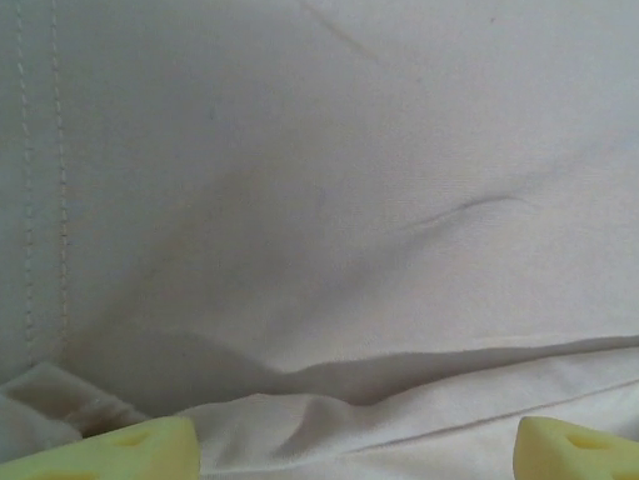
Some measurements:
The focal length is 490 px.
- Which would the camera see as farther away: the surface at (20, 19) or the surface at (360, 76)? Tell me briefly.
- I think the surface at (360, 76).
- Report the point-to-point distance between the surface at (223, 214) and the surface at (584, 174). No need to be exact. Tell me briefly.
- 13 centimetres
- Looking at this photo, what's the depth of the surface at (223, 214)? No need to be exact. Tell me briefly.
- About 12 centimetres.
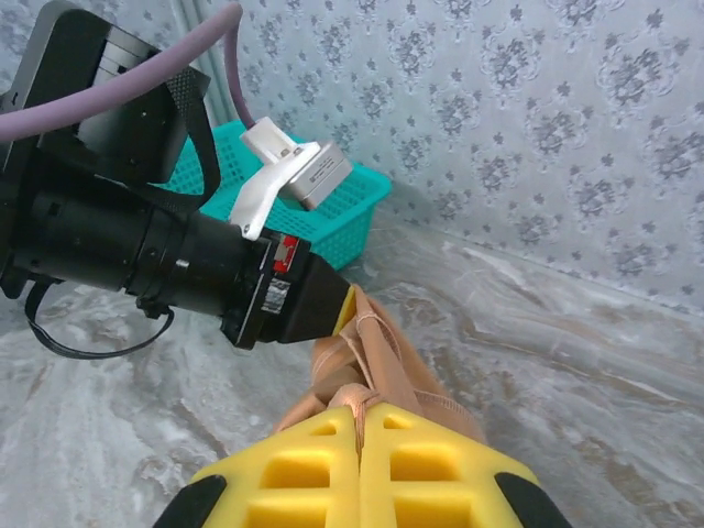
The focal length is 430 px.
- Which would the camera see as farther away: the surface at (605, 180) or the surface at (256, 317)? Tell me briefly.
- I think the surface at (605, 180).
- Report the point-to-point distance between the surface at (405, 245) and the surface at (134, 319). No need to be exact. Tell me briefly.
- 36 centimetres
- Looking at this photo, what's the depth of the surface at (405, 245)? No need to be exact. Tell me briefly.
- About 59 centimetres.
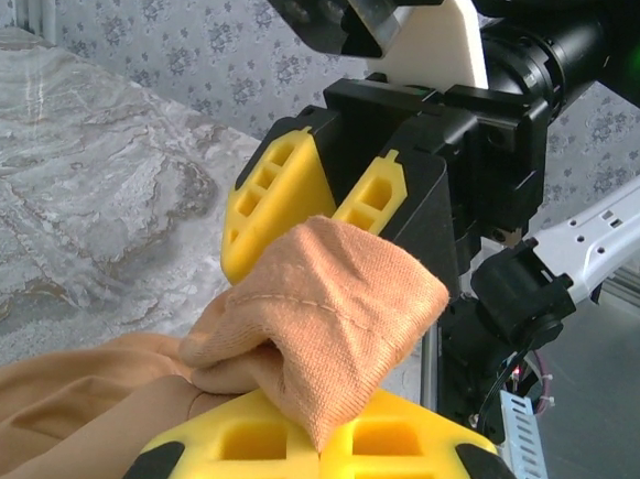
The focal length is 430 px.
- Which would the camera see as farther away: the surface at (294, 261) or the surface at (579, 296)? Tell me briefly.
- I think the surface at (579, 296).
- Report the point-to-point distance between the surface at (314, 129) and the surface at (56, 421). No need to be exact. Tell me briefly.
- 23 centimetres
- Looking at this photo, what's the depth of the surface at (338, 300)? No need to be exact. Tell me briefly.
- About 7 centimetres.
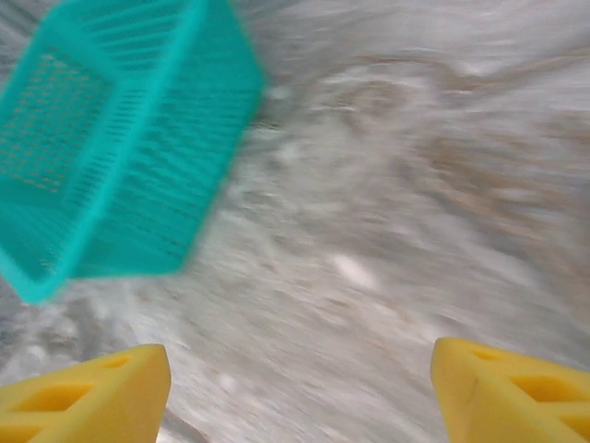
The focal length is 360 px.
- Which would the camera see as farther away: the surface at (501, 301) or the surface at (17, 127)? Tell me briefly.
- I think the surface at (17, 127).
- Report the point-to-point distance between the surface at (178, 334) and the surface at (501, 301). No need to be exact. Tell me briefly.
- 22 centimetres
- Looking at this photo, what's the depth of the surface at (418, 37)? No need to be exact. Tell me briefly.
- About 25 centimetres.
